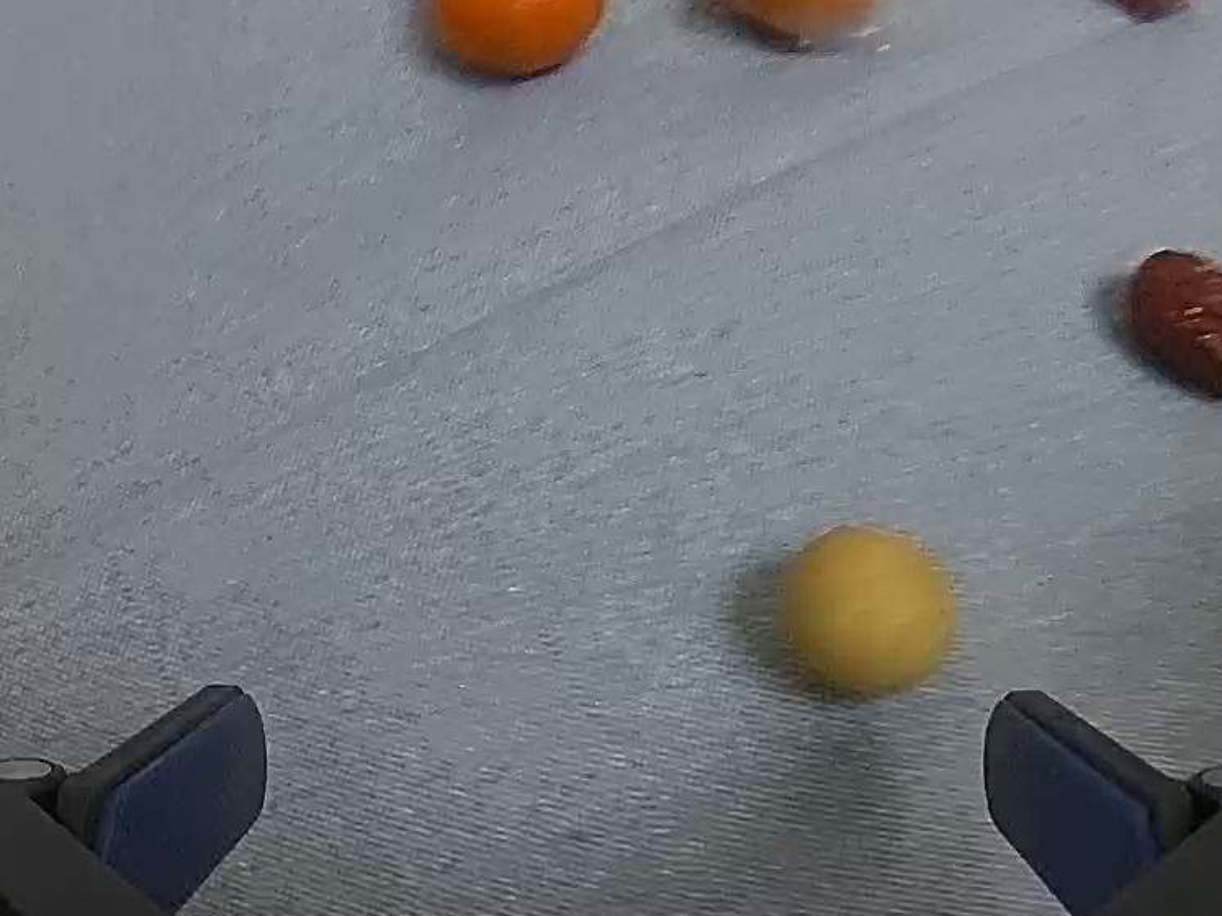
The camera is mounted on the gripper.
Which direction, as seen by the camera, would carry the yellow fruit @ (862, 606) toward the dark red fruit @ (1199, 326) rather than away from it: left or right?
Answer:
Right.
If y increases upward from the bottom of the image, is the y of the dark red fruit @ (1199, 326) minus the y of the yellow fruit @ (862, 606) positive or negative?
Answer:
Positive.
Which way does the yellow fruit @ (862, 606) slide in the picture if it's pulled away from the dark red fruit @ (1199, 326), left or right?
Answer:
Left.
